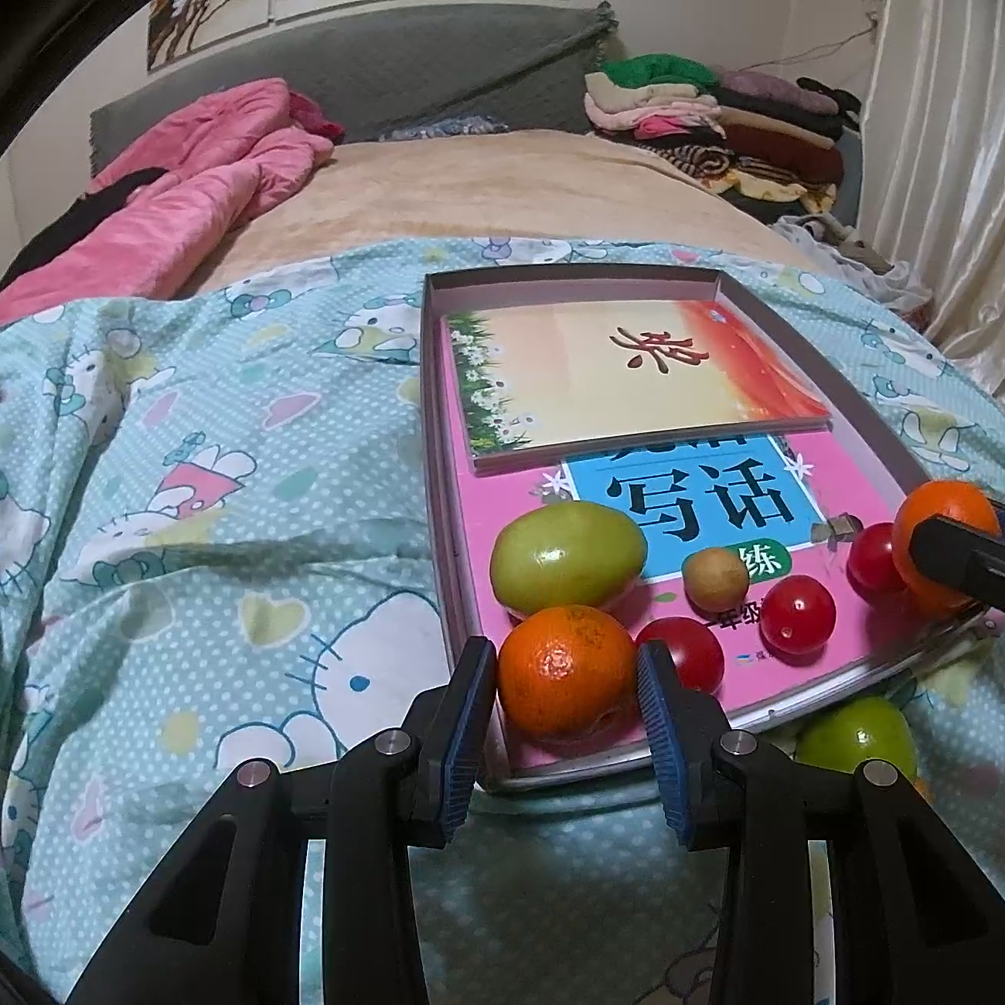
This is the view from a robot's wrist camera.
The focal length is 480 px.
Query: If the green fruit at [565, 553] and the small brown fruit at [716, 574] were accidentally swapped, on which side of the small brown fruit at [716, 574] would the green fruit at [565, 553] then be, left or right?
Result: right
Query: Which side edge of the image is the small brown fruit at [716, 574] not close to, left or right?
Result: left
